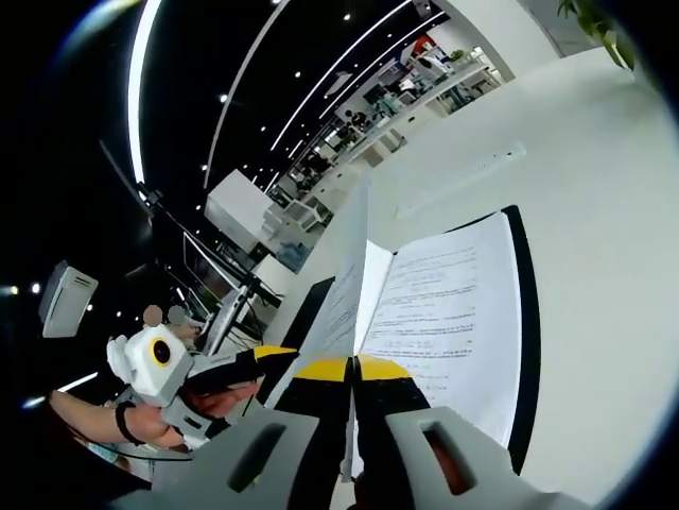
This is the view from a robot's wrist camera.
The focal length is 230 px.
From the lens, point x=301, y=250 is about 4.11 meters away.
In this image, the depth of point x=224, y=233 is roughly 4.58 meters.
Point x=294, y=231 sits 3.78 meters from the camera.
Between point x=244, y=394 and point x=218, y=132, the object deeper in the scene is point x=218, y=132.
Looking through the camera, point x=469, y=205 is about 0.29 meters away.
